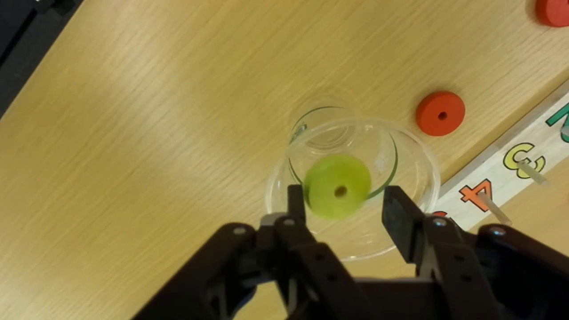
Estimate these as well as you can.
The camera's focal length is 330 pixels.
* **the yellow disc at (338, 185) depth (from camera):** 16.4 centimetres
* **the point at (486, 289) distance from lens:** 8.4 centimetres
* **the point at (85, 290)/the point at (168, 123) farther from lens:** the point at (85, 290)
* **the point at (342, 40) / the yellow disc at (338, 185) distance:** 12.7 centimetres
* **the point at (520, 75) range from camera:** 25.7 centimetres
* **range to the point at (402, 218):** 14.7 centimetres
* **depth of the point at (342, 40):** 24.0 centimetres
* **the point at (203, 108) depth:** 26.4 centimetres
